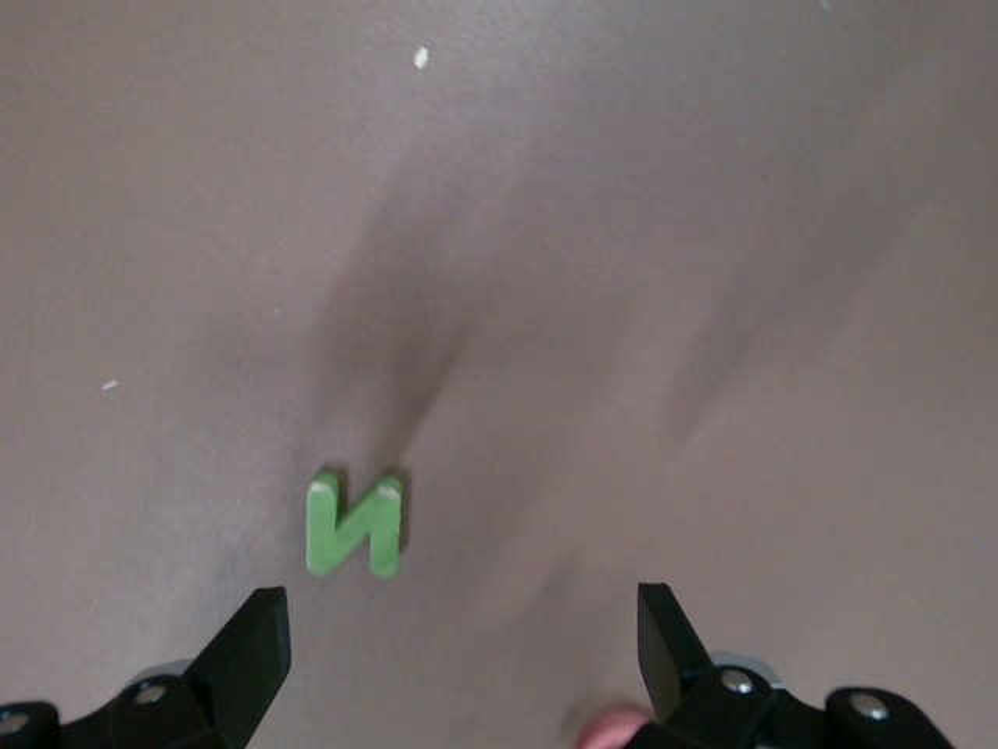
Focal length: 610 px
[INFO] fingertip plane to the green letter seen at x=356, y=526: 3.4 cm
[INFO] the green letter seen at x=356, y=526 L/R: left
